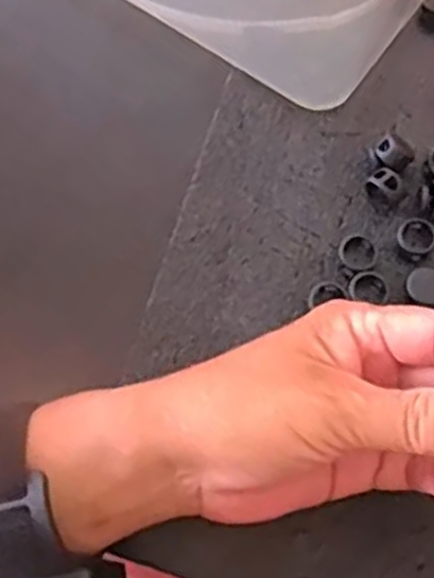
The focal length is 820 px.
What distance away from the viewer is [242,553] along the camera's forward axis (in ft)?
1.038

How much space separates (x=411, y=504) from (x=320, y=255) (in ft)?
0.359

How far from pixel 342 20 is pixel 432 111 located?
0.207ft

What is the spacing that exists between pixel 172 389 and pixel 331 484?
0.073 meters

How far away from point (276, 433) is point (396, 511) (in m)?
0.078

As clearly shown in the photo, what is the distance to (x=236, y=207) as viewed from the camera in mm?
366

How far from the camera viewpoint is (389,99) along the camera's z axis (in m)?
0.384

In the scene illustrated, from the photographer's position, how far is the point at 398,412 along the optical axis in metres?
0.273

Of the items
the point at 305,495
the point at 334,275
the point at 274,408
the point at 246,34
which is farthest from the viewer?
the point at 246,34

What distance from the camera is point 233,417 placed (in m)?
0.278

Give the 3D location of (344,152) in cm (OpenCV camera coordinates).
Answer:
(5.9, -6.3, 37.6)

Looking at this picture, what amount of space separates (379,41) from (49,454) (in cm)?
24.6

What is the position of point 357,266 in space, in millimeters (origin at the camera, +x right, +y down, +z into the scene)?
(60, -10, 352)

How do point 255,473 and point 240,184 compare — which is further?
point 240,184

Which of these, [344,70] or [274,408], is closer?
[274,408]

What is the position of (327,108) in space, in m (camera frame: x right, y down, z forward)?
(0.052, -0.085, 0.380)

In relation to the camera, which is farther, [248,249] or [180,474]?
[248,249]

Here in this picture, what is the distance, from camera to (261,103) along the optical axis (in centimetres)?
38.2

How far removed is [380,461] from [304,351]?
0.181ft

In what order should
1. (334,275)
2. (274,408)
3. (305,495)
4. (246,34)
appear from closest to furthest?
(274,408) < (305,495) < (334,275) < (246,34)

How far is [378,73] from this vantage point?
387 mm

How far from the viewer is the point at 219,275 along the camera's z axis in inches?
13.99

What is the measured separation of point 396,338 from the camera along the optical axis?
29.4cm
